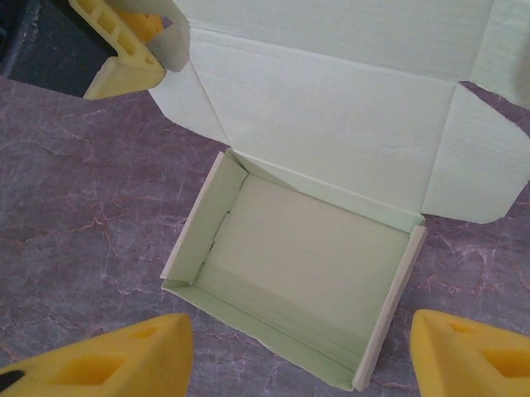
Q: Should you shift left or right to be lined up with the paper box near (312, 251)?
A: right
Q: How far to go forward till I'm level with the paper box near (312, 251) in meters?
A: 0.150
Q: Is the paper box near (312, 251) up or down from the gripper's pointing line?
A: down
